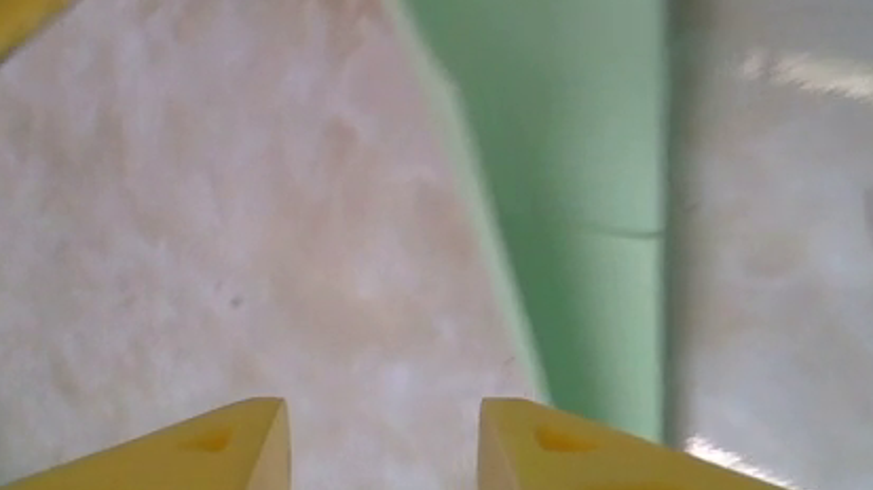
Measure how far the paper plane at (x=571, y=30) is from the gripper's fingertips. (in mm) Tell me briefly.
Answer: I estimate 108 mm.
